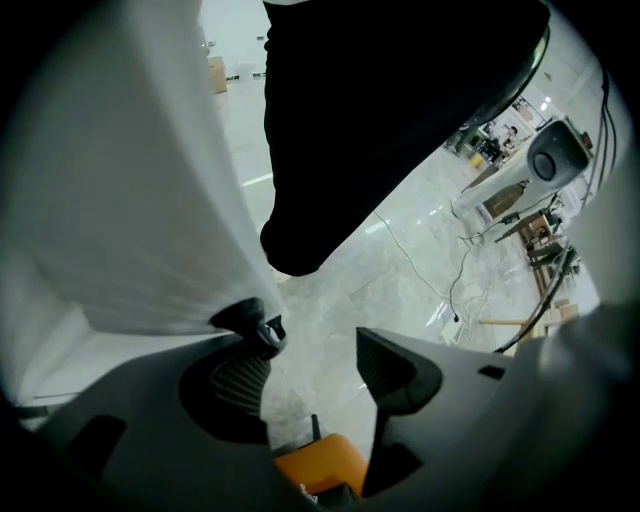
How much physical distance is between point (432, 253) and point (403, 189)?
0.506m

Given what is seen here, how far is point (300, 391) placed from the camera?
47.5 centimetres

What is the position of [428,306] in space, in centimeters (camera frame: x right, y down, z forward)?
(62.5, 28.8, 72.5)

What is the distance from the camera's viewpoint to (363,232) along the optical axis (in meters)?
0.810

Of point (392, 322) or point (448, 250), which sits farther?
point (448, 250)

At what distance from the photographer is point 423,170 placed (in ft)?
3.636

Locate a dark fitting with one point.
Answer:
(258, 325)

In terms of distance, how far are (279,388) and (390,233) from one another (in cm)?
94.9

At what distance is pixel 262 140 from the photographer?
967 millimetres

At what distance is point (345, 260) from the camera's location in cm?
72.9

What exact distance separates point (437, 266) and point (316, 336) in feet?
2.791

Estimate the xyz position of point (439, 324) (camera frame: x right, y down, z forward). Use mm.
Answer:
(707, 402, 699)

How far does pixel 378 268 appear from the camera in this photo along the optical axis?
748 millimetres

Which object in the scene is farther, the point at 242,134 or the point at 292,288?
the point at 242,134

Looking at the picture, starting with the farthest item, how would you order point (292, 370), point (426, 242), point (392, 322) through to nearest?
point (426, 242), point (392, 322), point (292, 370)

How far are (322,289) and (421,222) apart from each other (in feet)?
2.723

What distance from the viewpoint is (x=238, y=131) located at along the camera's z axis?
3.200 feet

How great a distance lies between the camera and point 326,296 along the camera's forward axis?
0.650 m
